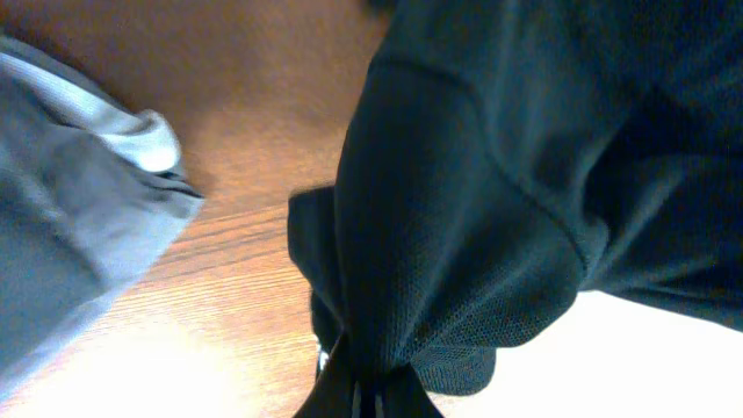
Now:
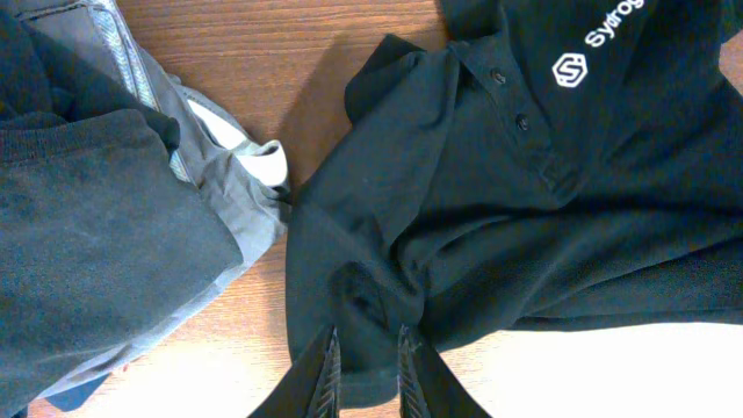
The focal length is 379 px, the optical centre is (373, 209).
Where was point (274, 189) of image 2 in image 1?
[162, 177]
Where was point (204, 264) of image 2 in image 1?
[43, 304]
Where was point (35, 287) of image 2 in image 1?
out of view
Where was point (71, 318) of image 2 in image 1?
out of view
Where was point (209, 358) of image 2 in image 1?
[106, 384]
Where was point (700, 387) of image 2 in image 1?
[642, 352]
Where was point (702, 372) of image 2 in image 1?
[645, 338]
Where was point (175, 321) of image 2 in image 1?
[42, 356]
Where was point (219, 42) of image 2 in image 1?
out of view
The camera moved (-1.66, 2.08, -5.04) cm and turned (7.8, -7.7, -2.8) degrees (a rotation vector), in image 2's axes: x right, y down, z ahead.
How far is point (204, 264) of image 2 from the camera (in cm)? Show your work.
Match in image 1: (43, 304)
Lens distortion: small
Corrected for the turn = (43, 304) rotated by (-7.8, 7.7, 2.8) degrees = (108, 334)
Shift in x = 108 - 204 = -96 px
Pixels from centre = 108 - 373 = -265 px
Depth = (focal length · move right - pixels from centre · move ahead) / shift = (379 · (-1.66) - (-265) · (-5.04)) / (-96) = (-629.14 - 1335.6) / (-96) = -1964.74 / (-96) = 20.5 cm
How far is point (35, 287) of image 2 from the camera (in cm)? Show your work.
Match in image 1: out of view, so can't triangulate
Depth ≈ 18.0 cm
